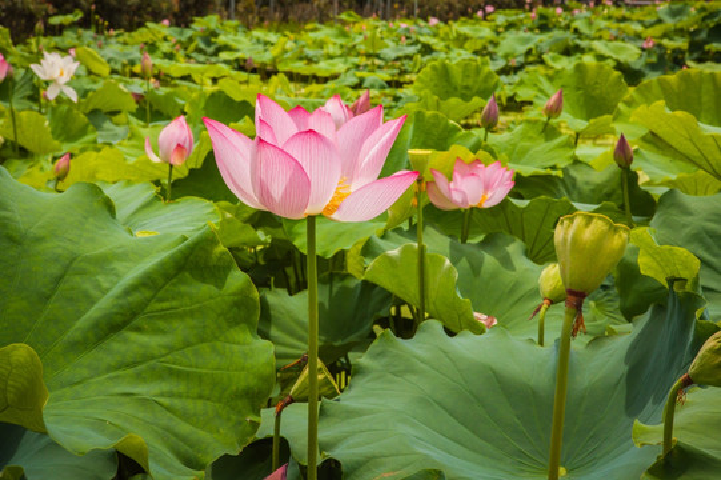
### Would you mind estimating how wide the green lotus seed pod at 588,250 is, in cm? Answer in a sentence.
The span of the green lotus seed pod at 588,250 from edge to edge is 6.9 centimeters.

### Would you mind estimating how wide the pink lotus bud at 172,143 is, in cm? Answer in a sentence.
The span of the pink lotus bud at 172,143 from edge to edge is 7.7 centimeters.

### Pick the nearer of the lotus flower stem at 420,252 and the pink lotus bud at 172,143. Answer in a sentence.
In the depth comparison of the lotus flower stem at 420,252 and the pink lotus bud at 172,143, the closer one is the lotus flower stem.

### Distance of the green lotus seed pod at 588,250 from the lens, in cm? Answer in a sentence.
From the viewpoint of this photo, the green lotus seed pod at 588,250 is 88.3 centimeters away.

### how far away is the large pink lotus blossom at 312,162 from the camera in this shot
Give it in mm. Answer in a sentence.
From the lens, the large pink lotus blossom at 312,162 is about 943 millimeters away.

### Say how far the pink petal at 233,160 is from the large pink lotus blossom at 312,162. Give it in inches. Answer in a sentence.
The direct distance between the pink petal at 233,160 and the large pink lotus blossom at 312,162 works out to 3.0 inches.

